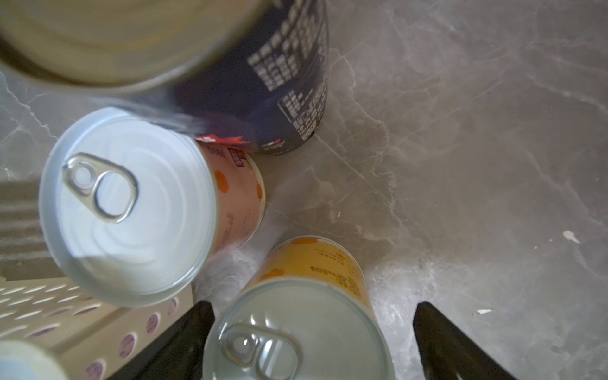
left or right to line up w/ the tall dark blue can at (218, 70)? left
